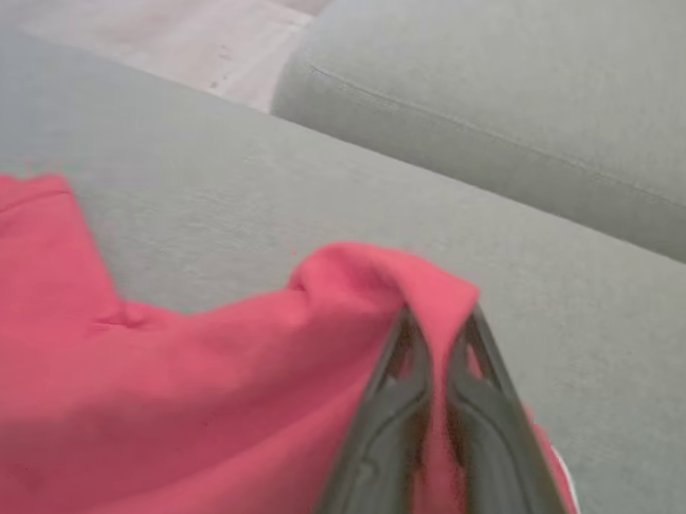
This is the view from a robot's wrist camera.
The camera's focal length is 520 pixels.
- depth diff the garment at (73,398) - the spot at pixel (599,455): -3 cm.
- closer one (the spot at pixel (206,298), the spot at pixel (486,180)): The spot at pixel (206,298).
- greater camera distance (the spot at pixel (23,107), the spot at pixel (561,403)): The spot at pixel (23,107).
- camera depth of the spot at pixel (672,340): 30 cm.
